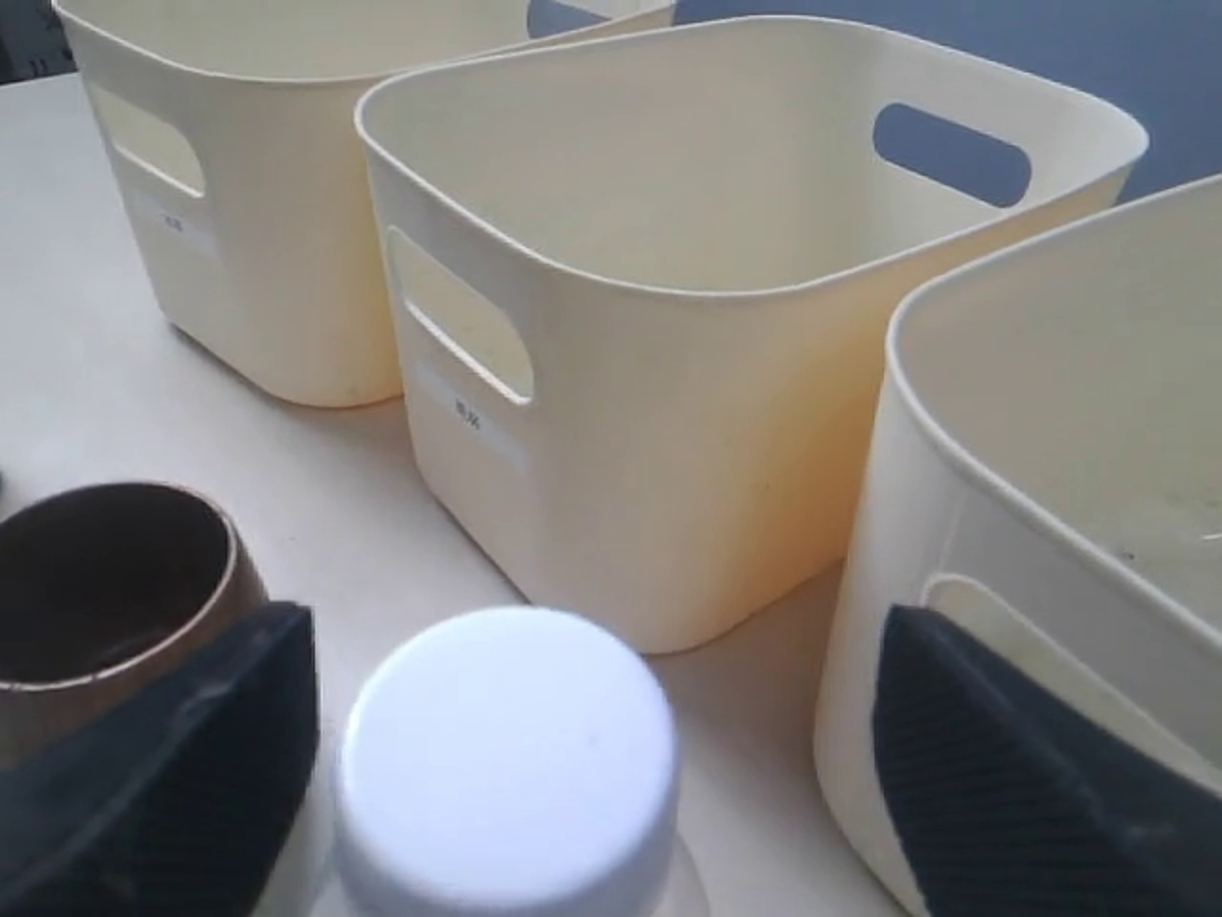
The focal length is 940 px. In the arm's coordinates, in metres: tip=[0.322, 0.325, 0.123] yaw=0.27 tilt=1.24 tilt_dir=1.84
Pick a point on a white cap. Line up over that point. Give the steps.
White cap: pixel (506, 755)
Going straight down, the gripper lands at: (604, 668)
Offset right in the picture ≈ -0.011 m
Offset up in the picture ≈ -0.017 m
Picture right, in the arm's axes = (cos(yaw), sin(yaw)) = (cos(0.27), sin(0.27)) = (0.964, 0.267)
Picture up, in the arm's axes = (-sin(yaw), cos(yaw)) = (-0.267, 0.964)
Move = offset right × picture right + offset up × picture up = -0.011 × (0.964, 0.267) + (-0.017) × (-0.267, 0.964) = (-0.006, -0.019) m
Goal = tip + move = (0.322, 0.325) + (-0.006, -0.019) = (0.316, 0.306) m
Distance to move = √((-0.006)² + (-0.019)²) = 0.01992 m
Lined up before the move (within 0.02 m)? 0.01992 < 0.02, so yes
